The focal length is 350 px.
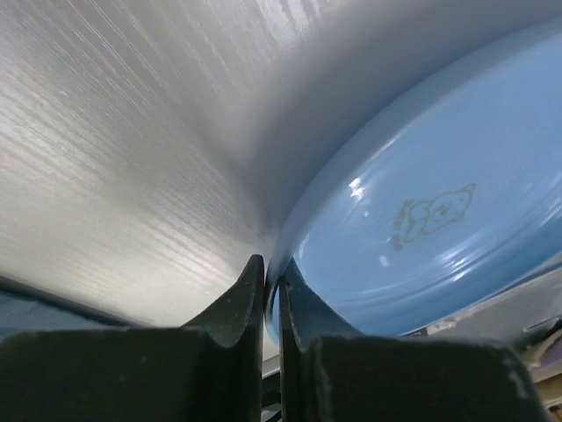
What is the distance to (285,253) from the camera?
0.460 ft

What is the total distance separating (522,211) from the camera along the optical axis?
0.18 meters

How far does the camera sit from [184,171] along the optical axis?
11.8cm

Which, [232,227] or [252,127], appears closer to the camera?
[252,127]

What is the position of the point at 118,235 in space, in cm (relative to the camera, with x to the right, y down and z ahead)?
(-6.2, 0.8, 13.1)

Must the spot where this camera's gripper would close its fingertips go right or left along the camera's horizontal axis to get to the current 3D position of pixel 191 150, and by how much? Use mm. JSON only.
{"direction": "left", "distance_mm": 26}

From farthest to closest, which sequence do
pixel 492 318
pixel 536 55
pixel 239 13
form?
pixel 492 318 > pixel 536 55 > pixel 239 13

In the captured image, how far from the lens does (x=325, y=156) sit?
133 millimetres

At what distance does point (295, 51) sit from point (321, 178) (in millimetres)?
52

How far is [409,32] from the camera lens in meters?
0.10

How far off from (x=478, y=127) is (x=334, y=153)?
0.06m

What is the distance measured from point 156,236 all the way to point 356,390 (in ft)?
0.40

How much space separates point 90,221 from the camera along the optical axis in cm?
12.2

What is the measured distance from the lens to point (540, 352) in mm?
467

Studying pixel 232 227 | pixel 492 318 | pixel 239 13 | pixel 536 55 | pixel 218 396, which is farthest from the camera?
pixel 492 318

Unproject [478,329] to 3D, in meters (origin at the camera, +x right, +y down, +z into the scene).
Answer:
(0.235, 0.137, 0.406)

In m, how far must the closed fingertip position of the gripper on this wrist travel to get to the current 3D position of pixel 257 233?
0.01

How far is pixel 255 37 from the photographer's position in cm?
9.2

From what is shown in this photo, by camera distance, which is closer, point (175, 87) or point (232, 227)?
point (175, 87)

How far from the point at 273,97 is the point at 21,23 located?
6.4 centimetres

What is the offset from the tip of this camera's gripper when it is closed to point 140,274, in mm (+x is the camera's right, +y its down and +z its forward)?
(-59, 7, 4)

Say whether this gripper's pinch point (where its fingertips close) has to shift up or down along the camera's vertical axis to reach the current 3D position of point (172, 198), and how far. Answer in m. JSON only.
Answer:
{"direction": "up", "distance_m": 0.026}

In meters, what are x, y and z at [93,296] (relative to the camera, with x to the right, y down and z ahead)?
(-0.085, 0.037, 0.155)

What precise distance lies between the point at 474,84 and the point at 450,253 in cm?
11.5

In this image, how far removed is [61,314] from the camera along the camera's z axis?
15.3cm

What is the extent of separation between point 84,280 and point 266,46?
0.12 meters

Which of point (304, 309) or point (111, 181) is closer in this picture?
point (304, 309)
